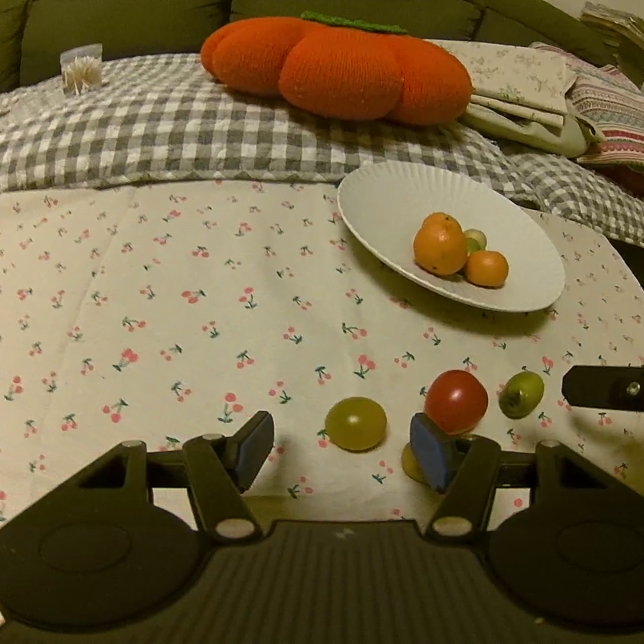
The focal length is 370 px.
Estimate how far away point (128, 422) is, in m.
0.179
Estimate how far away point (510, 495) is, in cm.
18.8
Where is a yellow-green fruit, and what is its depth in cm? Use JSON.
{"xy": [356, 423], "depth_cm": 18.5}
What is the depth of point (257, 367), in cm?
21.7
